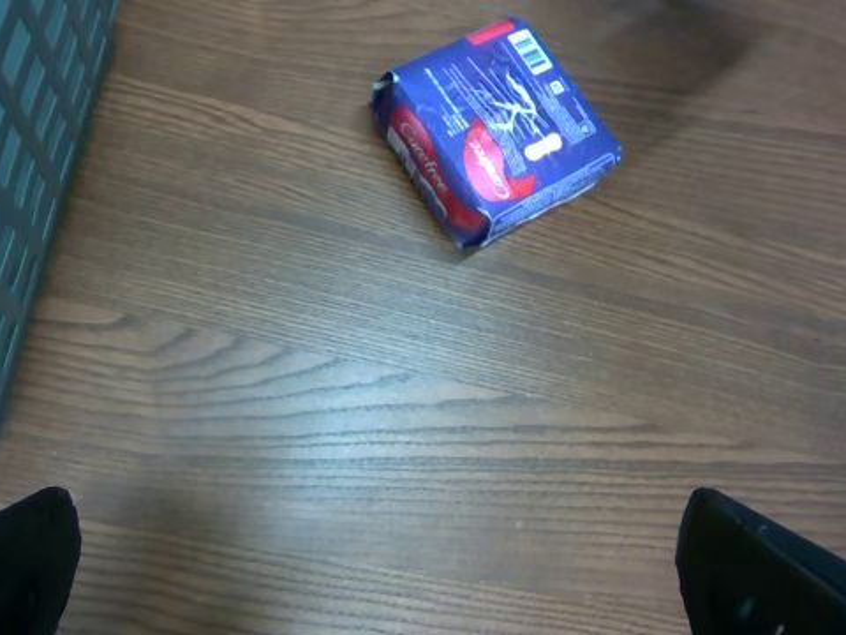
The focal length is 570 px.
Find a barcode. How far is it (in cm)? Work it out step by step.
Position in the image: (520, 37)
Edge pixels: (517, 32), (543, 71)
Size in pixels = √((543 − 517)² + (71 − 32)²) = 47 px
True size ≈ 3.3 cm
Depth = focal length × true size ÷ size in pixels = 570 × 3.3 ÷ 47 = 40.0 cm
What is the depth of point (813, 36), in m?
0.51
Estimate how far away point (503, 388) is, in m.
0.38
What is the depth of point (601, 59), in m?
0.47
